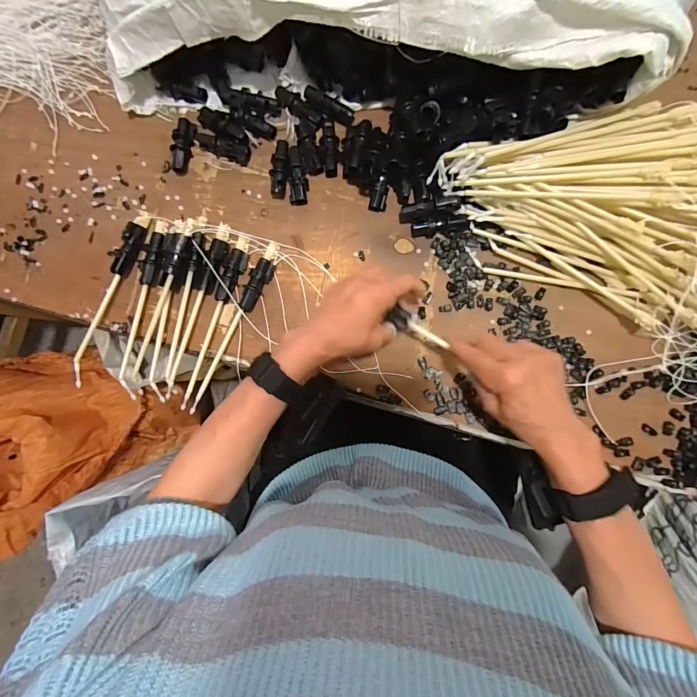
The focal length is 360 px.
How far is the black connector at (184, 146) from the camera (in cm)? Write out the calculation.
Edge pixels: (186, 118), (177, 174)
Physical span ≈ 7.3 cm
Apparent span = √((186 − 177)² + (174 − 118)²) = 57 px
Distance = focal length × physical span / apparent span = 360 × 7.3 / 57 = 46.1 cm
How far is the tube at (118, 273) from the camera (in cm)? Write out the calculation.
Edge pixels: (143, 215), (75, 385)
Physical span ≈ 22.7 cm
Apparent span = √((143 − 75)² + (385 − 215)²) = 183 px
Distance = focal length × physical span / apparent span = 360 × 22.7 / 183 = 44.7 cm
